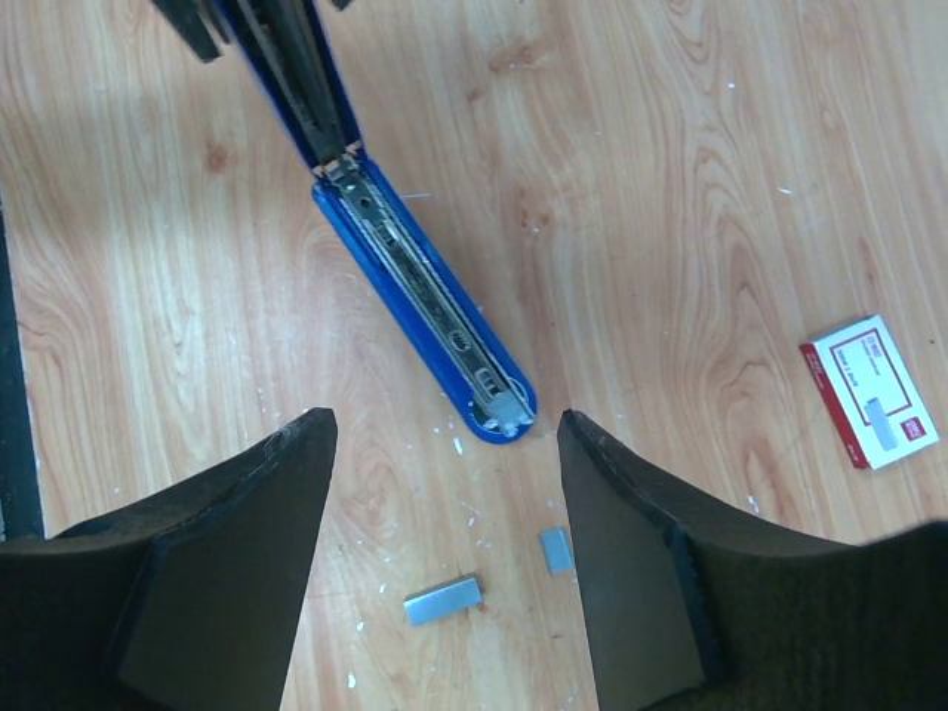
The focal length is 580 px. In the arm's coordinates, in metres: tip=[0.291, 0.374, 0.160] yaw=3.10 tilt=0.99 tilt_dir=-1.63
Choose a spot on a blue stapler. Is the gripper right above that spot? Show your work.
Blue stapler: pixel (282, 37)
Where the gripper would land: (447, 425)
Offset right in the picture: about -0.043 m
Offset up in the picture: about 0.098 m
Picture right, in the arm's axes = (cos(yaw), sin(yaw)) = (cos(3.10), sin(3.10)) = (-0.999, 0.042)
Picture up, in the arm's axes = (-sin(yaw), cos(yaw)) = (-0.042, -0.999)
Move = offset right * picture right + offset up * picture up = -0.043 * (-0.999, 0.042) + 0.098 * (-0.042, -0.999) = (0.039, -0.100) m
Goal = tip + move = (0.291, 0.374) + (0.039, -0.100) = (0.330, 0.274) m
Length of the move = sqrt(0.039^2 + (-0.100)^2) = 0.107 m
Lined up (within 0.02 m)? 0.107 >= 0.02, so no
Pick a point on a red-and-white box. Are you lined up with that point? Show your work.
Red-and-white box: pixel (880, 415)
Where the gripper would land: (447, 425)
Offset right in the picture: about 0.215 m
Offset up in the picture: about 0.006 m
Picture right, in the arm's axes = (cos(yaw), sin(yaw)) = (cos(3.10), sin(3.10)) = (-0.999, 0.042)
Picture up, in the arm's axes = (-sin(yaw), cos(yaw)) = (-0.042, -0.999)
Move = offset right * picture right + offset up * picture up = 0.215 * (-0.999, 0.042) + 0.006 * (-0.042, -0.999) = (-0.215, 0.003) m
Goal = tip + move = (0.291, 0.374) + (-0.215, 0.003) = (0.076, 0.377) m
Length of the move = sqrt((-0.215)^2 + 0.003^2) = 0.215 m
Lined up (within 0.02 m)? 0.215 >= 0.02, so no
